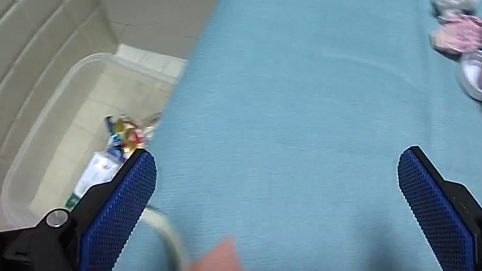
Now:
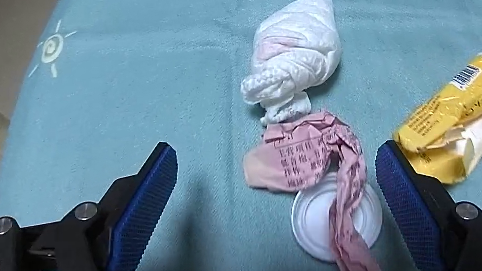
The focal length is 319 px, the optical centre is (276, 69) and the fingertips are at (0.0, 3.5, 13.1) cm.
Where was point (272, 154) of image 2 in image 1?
[453, 30]
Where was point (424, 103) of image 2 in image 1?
out of view
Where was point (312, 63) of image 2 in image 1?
out of view
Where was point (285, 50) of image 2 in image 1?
out of view
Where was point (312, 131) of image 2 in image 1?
[475, 24]
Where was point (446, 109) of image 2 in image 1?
out of view
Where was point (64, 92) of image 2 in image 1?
out of view
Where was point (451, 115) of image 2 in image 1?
out of view
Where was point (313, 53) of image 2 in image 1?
out of view
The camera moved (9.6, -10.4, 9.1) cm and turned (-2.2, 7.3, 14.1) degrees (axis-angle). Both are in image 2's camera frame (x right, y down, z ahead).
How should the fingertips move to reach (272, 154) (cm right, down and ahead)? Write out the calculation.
Same point in image 1: (453, 30)
Lens distortion: too large to triangulate
Depth by eye: about 13.6 cm
Right of the camera = (x - centre x) * depth / focal length = (272 - 276) * 13.6 / 319 = -0.2 cm
Down from the camera = (y - centre y) * depth / focal length = (154 - 69) * 13.6 / 319 = 3.6 cm
From the fingertips = (right, down, depth) - fingertips = (-0.2, 3.6, 13.6) - (0.0, 3.5, 13.1) = (-0.2, 0.1, 0.5) cm
Between the fingers? yes
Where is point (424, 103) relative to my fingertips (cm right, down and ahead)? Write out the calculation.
Same point in image 1: out of view, so can't triangulate
Depth by eye: about 15.4 cm
Right of the camera: about 7.7 cm
Down from the camera: about 1.8 cm
From the fingertips = (right, down, depth) - fingertips = (7.7, 1.8, 15.4) - (0.0, 3.5, 13.1) = (7.7, -1.7, 2.3) cm
Between the fingers? no
